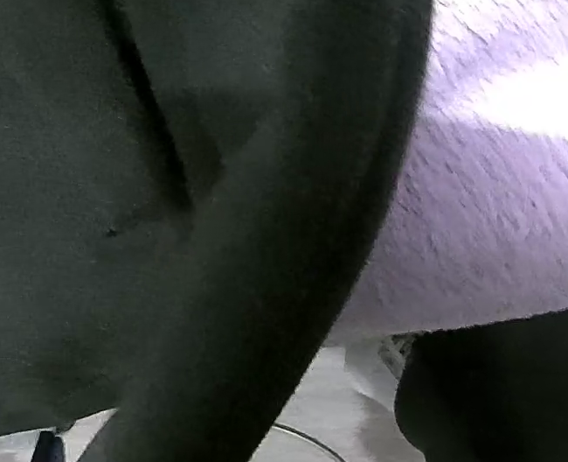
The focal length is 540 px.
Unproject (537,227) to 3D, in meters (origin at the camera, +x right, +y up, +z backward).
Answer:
(0.076, 0.004, -0.147)

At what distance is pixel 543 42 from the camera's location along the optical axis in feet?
0.412

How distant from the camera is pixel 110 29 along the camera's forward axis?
0.087 metres

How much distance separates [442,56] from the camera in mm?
128

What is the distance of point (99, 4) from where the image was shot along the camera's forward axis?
85mm

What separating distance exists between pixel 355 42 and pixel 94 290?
7.1cm

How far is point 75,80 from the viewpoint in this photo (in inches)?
3.55

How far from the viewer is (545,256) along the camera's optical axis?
151mm

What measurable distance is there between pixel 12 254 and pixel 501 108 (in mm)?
126

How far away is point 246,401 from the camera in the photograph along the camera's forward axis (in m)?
0.074

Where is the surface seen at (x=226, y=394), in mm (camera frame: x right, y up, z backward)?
(-8, -22, -73)

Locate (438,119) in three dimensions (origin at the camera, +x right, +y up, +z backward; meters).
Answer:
(0.041, 0.029, -0.135)

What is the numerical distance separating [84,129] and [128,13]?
2.3 cm

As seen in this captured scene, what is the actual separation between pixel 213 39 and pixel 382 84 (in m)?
0.029

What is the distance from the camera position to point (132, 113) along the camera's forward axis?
0.092 metres

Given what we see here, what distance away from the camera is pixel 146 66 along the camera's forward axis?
0.091m

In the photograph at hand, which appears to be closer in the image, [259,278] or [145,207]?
[259,278]

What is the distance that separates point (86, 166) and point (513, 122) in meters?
0.108
